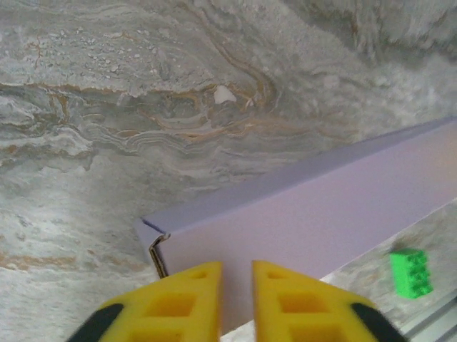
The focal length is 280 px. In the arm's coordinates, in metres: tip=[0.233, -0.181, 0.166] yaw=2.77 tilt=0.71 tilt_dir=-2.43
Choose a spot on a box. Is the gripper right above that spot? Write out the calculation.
Box: at (308, 216)
Spot straight below the gripper: (226, 271)
Offset right in the picture ≈ 0.034 m
Offset up in the picture ≈ 0.020 m
Picture right, in the arm's axes = (cos(yaw), sin(yaw)) = (cos(2.77), sin(2.77)) = (-0.932, 0.363)
Picture up, in the arm's axes = (-sin(yaw), cos(yaw)) = (-0.363, -0.932)
Move = offset right × picture right + offset up × picture up = 0.034 × (-0.932, 0.363) + 0.020 × (-0.363, -0.932) = (-0.039, -0.006) m
Target = tip + move = (0.233, -0.181) + (-0.039, -0.006) = (0.194, -0.187) m
Length of the move = √((-0.039)² + (-0.006)²) = 0.039 m
Lined up (within 0.02 m)? 0.039 ≥ 0.02, so no
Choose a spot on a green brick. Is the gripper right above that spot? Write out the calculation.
Green brick: at (408, 261)
Spot straight below the gripper: (226, 271)
Offset right in the picture ≈ 0.257 m
Offset up in the picture ≈ -0.029 m (measured in the arm's xy plane; from this camera angle, the point appears above the landing spot)
Picture right, in the arm's axes = (cos(yaw), sin(yaw)) = (cos(2.77), sin(2.77)) = (-0.932, 0.363)
Picture up, in the arm's axes = (-sin(yaw), cos(yaw)) = (-0.363, -0.932)
Move = offset right × picture right + offset up × picture up = 0.257 × (-0.932, 0.363) + (-0.029) × (-0.363, -0.932) = (-0.229, 0.120) m
Target = tip + move = (0.233, -0.181) + (-0.229, 0.120) = (0.004, -0.061) m
Length of the move = √((-0.229)² + 0.120²) = 0.259 m
Lined up (within 0.02 m)? 0.259 ≥ 0.02, so no
